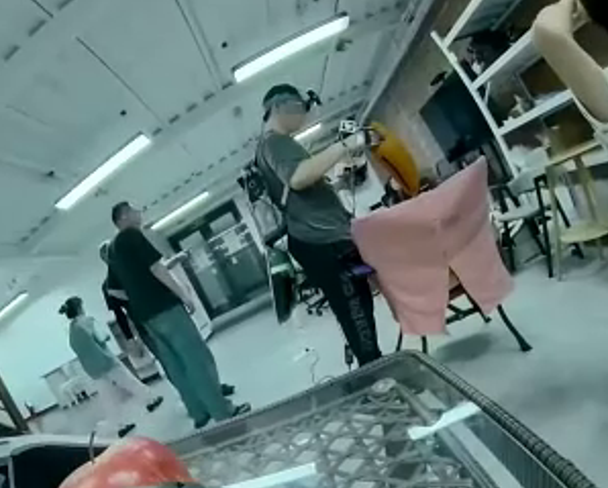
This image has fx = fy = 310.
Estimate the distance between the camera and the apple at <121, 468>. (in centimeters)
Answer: Maybe 10 cm.
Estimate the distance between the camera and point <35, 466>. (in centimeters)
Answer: Maybe 11 cm.
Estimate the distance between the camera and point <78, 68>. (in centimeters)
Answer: Maybe 198 cm.
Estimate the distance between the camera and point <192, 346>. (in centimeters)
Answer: Maybe 199 cm.
